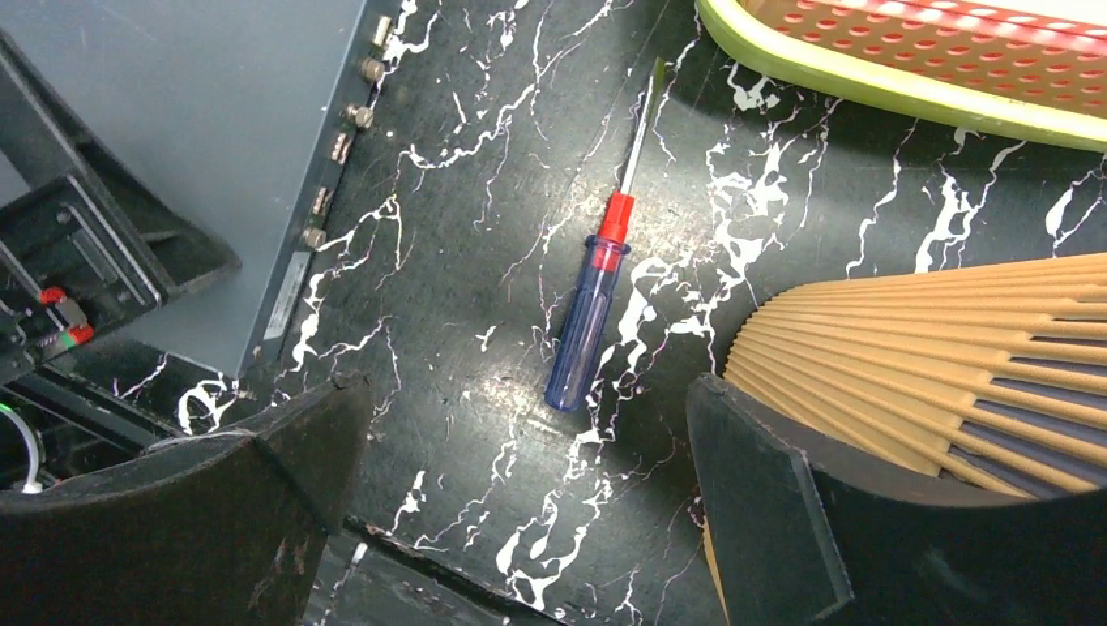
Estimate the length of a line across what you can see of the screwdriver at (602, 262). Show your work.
True size ≈ 19.1 cm
Edge pixels: (562, 411), (657, 66)
Apparent size = √((657 − 562)² + (411 − 66)²) = 358 px
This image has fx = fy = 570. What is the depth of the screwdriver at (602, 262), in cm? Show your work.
Distance = focal length × true size / apparent size = 570 × 19.1 / 358 = 30.4 cm
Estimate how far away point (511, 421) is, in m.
0.33
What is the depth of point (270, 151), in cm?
27.0
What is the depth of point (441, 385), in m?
0.32
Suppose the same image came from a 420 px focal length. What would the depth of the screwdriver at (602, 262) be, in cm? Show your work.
Distance = focal length × true size / apparent size = 420 × 19.1 / 358 = 22.4 cm
